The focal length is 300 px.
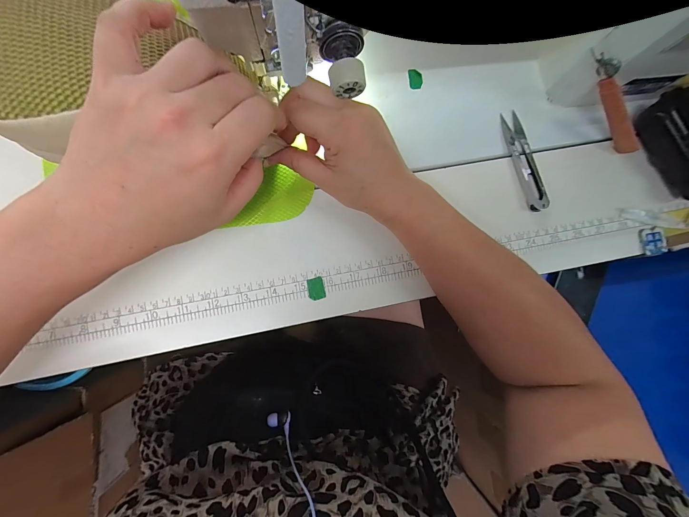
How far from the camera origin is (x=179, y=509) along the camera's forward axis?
0.198 metres

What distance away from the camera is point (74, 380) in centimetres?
71.6

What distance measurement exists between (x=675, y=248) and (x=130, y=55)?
48.7cm

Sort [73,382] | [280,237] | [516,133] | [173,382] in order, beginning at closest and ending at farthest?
[280,237]
[516,133]
[173,382]
[73,382]

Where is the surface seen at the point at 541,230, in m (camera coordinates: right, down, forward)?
(0.198, -0.028, 0.298)

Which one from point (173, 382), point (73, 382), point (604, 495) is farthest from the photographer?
point (73, 382)

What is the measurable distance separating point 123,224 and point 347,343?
1.114ft

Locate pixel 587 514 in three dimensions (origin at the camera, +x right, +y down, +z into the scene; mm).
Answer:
(136, 143, 165)

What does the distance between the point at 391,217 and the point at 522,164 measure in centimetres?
16.4

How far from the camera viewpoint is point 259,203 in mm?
275

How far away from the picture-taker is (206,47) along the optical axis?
14.8 cm

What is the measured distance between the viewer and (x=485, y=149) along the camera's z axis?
29.6 centimetres

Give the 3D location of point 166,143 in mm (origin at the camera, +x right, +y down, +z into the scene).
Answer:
(-82, -53, 136)

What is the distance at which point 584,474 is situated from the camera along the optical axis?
181 millimetres

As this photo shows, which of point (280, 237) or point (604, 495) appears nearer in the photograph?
point (604, 495)

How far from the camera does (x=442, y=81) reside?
0.297 metres

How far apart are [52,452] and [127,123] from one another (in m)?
0.836

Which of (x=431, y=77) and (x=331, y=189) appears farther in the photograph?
(x=431, y=77)

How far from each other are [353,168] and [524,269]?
163 millimetres

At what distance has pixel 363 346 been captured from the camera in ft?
1.429

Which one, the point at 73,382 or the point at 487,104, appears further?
the point at 73,382

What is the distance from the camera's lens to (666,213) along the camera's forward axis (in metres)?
0.317
